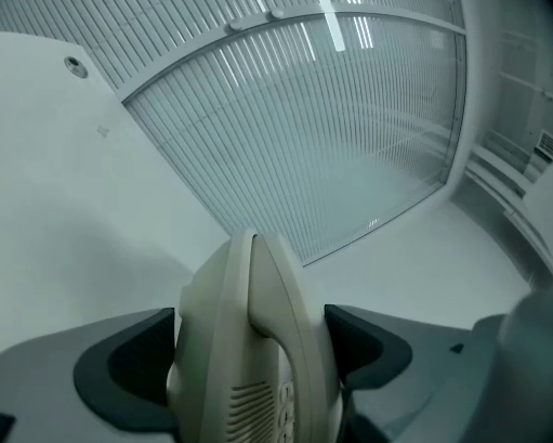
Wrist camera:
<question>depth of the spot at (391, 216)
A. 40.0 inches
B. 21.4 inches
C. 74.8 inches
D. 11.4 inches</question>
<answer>A. 40.0 inches</answer>
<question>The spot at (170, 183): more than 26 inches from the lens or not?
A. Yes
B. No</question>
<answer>B. No</answer>
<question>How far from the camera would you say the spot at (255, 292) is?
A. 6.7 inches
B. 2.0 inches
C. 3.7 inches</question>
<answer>C. 3.7 inches</answer>
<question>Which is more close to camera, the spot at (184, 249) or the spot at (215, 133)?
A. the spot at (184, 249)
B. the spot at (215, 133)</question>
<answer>A. the spot at (184, 249)</answer>
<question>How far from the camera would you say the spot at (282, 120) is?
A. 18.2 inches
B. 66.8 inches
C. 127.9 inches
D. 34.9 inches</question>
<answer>A. 18.2 inches</answer>
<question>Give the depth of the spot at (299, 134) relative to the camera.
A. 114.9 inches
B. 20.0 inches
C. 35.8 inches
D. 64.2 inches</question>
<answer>B. 20.0 inches</answer>
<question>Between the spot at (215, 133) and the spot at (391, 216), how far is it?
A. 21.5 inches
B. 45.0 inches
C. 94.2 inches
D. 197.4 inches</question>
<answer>B. 45.0 inches</answer>
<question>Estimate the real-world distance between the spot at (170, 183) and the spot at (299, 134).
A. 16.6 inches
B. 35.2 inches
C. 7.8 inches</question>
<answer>A. 16.6 inches</answer>
